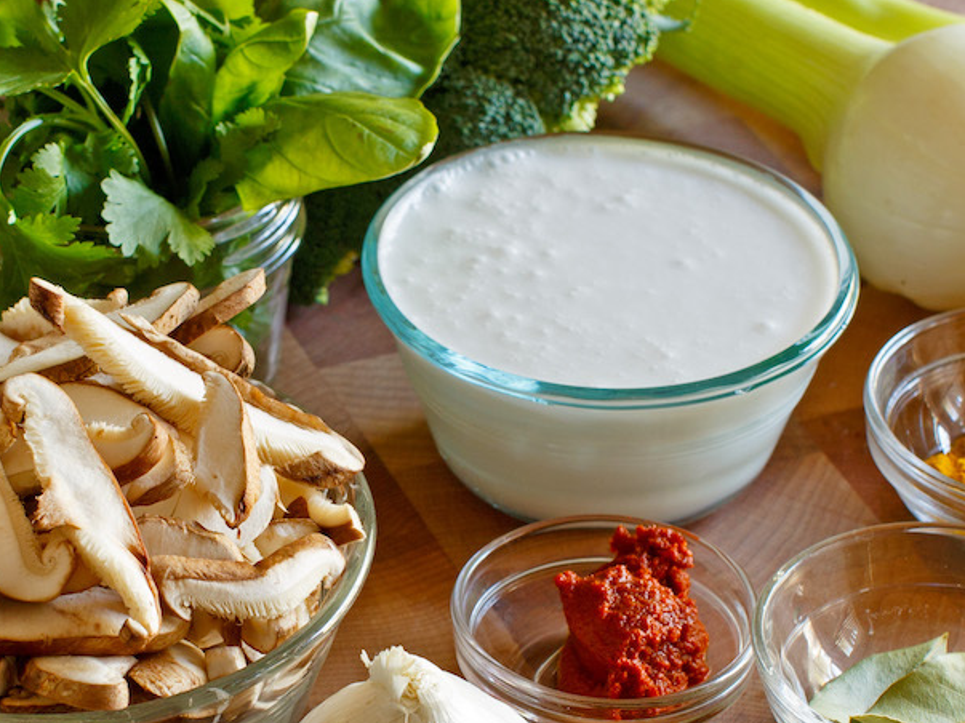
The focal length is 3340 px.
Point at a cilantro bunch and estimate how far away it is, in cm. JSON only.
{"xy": [143, 98], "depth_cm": 73.8}
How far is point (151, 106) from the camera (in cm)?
73.8
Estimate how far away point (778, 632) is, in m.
0.695
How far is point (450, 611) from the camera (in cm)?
71.0
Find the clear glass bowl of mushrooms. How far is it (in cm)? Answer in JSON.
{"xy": [50, 571], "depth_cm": 62.2}
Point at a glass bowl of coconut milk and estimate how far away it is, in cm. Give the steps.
Pixel: (608, 320)
Edge pixels: (373, 306), (839, 330)
Apparent size = √((839 - 373)² + (330 - 306)²) = 467 px
Physical size ≈ 10.2 cm
Depth = focal length × physical size / apparent size = 3340 × 10.2 / 467 = 73.0 cm
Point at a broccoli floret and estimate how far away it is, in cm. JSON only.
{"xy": [516, 23], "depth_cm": 80.5}
